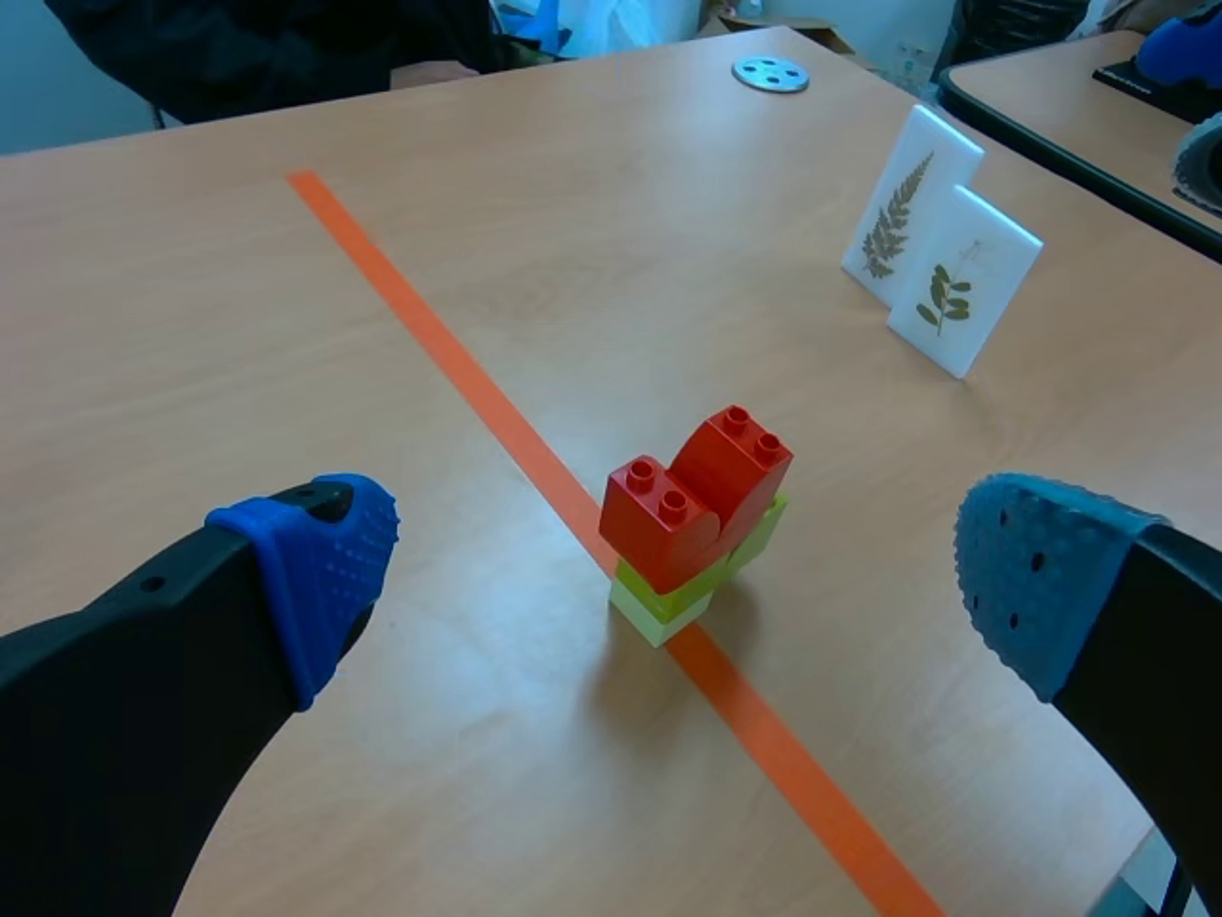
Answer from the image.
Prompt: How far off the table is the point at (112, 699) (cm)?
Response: around 21.6 cm

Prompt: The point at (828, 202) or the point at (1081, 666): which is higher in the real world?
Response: the point at (1081, 666)

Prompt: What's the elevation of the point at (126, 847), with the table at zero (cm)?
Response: around 20.5 cm

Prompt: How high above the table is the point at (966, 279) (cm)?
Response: around 5.5 cm

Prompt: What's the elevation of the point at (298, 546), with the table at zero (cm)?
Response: around 20.5 cm

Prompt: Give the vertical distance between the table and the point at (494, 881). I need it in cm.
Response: around 0.0 cm

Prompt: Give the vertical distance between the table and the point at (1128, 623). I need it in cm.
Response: around 22.1 cm

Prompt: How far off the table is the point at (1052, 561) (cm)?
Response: around 21.6 cm

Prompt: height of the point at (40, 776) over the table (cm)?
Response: around 21.8 cm

